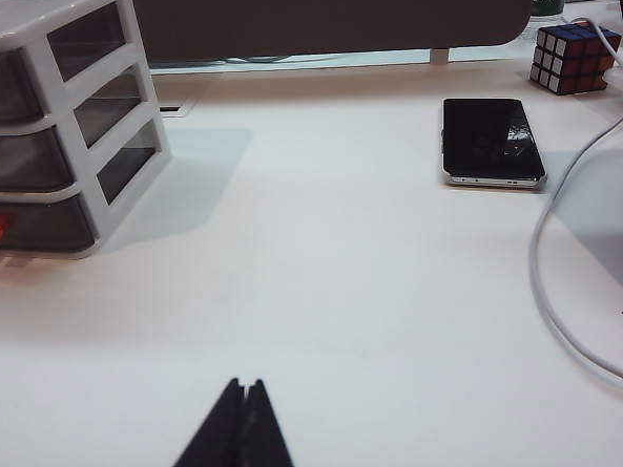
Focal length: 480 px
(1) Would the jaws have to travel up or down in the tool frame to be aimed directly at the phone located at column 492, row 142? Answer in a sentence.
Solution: In the end effector's frame, pointing straight at the phone located at column 492, row 142 requires the gripper to move down.
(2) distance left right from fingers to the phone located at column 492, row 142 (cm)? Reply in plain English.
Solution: 18.2 cm right to line up with the phone located at column 492, row 142.
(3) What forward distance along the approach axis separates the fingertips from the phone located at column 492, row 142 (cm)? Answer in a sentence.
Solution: The phone located at column 492, row 142 is 34.4 cm ahead.
